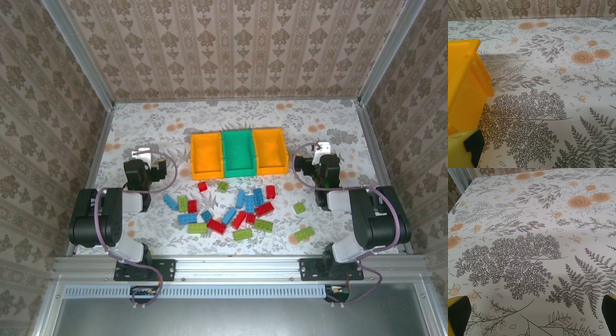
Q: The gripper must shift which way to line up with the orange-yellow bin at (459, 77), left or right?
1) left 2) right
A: 1
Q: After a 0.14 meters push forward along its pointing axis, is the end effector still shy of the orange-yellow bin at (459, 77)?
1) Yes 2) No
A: 2
